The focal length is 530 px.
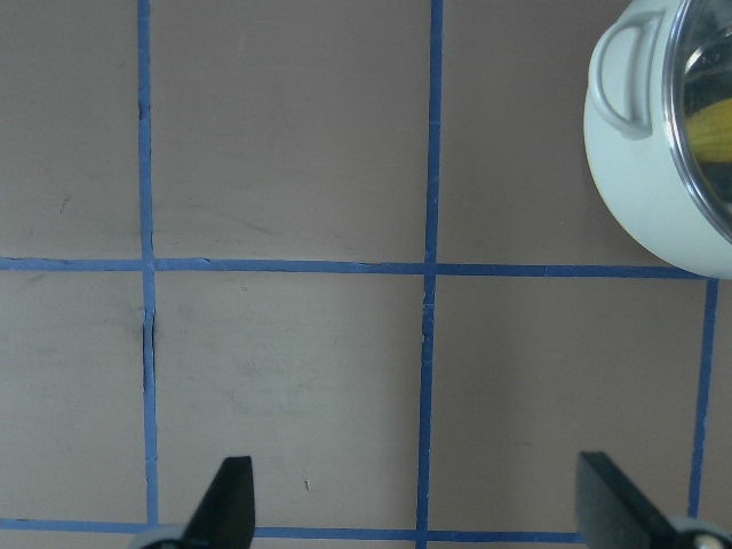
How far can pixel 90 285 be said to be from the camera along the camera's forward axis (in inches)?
17.88

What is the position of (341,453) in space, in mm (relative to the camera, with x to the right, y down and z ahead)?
(-26, 159, 466)

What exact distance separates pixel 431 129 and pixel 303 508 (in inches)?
13.70

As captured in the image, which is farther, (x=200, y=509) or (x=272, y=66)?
(x=272, y=66)

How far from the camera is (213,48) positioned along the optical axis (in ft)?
1.425

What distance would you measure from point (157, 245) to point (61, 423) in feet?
0.599

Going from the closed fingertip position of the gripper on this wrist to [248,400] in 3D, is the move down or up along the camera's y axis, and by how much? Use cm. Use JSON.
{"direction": "down", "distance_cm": 5.3}

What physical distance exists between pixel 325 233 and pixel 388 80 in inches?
5.37

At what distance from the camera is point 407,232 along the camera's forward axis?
44.7 cm

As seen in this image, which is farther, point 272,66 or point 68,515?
point 68,515

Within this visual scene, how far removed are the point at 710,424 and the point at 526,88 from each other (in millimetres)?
331

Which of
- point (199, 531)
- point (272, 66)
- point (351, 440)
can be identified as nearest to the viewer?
point (199, 531)

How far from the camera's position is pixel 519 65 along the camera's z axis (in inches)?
17.05

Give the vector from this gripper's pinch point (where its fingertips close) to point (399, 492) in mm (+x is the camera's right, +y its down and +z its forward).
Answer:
(14, 135, 308)

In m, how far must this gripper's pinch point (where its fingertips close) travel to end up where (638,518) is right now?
0.067

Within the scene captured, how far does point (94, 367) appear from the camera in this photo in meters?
0.461

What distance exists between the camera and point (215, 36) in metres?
0.433

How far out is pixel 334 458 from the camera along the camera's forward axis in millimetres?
466

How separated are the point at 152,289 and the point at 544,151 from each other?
0.352 meters

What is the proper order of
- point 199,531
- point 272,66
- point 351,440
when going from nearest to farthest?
point 199,531, point 272,66, point 351,440

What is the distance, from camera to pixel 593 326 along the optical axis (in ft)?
1.485

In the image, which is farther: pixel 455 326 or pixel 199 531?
pixel 455 326

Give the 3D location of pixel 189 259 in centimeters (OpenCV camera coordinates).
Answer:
(-15.5, -1.2, 45.1)

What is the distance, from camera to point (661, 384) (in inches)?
17.98

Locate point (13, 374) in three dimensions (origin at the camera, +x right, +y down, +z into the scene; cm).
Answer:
(-31.4, 8.9, 46.3)

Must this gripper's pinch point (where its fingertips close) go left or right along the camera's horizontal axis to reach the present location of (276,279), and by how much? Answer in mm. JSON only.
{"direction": "left", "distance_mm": 93}

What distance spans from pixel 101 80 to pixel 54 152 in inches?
2.86
